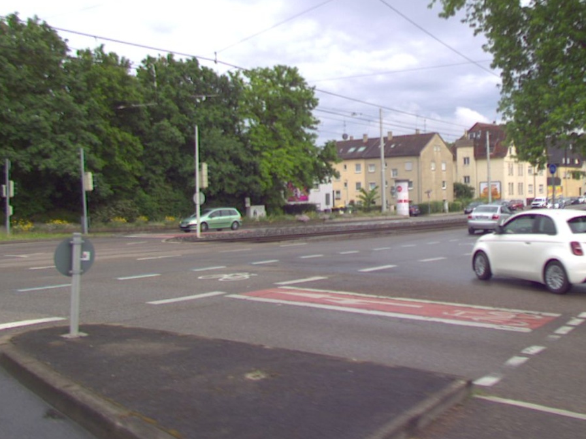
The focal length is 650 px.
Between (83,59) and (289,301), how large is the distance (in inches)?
1638

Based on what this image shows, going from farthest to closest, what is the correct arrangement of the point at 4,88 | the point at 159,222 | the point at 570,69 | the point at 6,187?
the point at 159,222
the point at 6,187
the point at 4,88
the point at 570,69

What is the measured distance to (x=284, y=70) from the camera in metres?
57.3

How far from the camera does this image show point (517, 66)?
783 inches

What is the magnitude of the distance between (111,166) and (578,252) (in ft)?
130

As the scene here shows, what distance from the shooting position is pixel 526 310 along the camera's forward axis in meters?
9.68

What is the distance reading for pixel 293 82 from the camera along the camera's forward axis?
57237 millimetres

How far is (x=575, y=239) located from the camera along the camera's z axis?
1102 cm

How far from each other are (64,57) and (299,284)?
36.9m

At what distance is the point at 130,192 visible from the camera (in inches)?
1970

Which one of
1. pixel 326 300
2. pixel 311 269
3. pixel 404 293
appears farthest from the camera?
pixel 311 269

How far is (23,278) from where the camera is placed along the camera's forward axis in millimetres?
14645

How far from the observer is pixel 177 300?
10950 mm

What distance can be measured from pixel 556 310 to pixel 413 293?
2685mm

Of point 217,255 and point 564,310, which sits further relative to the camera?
point 217,255

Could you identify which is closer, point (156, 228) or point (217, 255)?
point (217, 255)

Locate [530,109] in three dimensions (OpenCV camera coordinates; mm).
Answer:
(7707, -3468, 20374)

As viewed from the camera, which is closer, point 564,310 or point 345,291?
point 564,310

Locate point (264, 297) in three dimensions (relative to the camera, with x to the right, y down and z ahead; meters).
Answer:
(-0.44, 1.27, 11.09)

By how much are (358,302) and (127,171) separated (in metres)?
36.9

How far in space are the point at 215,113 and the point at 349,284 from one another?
4381 centimetres

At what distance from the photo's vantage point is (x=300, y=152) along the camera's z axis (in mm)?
58657

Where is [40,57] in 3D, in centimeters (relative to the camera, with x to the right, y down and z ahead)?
(-1539, -970, 4166)
